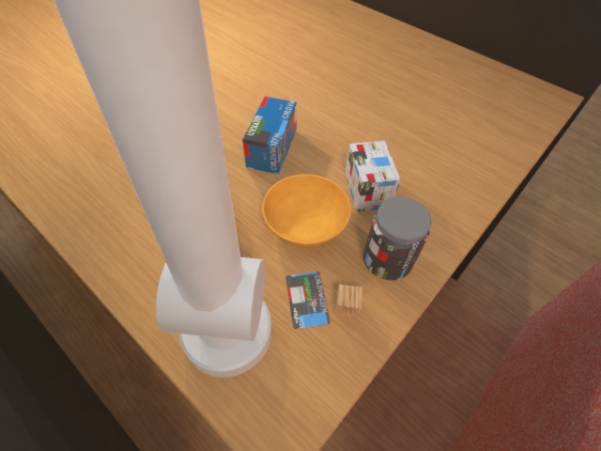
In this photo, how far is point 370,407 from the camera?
1.307 meters

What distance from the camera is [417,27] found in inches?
41.82

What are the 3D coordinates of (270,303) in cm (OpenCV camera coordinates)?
(-4.4, 11.5, 57.8)

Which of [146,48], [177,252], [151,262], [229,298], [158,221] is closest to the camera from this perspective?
[146,48]

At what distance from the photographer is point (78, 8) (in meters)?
0.177

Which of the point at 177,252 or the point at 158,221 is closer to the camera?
the point at 158,221

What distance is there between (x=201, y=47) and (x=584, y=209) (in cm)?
213.2

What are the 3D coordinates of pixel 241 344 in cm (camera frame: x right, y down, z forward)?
(-7.6, 15.4, 50.5)

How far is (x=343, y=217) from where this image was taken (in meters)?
0.644

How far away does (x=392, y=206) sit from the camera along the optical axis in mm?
544

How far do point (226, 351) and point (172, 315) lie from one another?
0.118 m

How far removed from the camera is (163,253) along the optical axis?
0.341m

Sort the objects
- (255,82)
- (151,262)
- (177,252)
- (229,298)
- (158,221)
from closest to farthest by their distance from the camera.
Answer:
(158,221), (177,252), (229,298), (151,262), (255,82)

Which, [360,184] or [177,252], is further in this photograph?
[360,184]

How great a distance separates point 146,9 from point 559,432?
2.802 feet

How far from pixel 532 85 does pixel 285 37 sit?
61.5cm

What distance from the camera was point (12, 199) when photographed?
0.681 metres

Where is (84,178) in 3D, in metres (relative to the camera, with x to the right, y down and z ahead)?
(-0.394, -0.087, 0.715)

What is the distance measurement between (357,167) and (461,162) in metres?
0.252

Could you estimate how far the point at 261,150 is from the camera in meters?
0.692

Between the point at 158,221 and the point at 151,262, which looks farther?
the point at 151,262

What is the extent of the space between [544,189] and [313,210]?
1702 millimetres

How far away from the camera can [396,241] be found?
20.50 inches
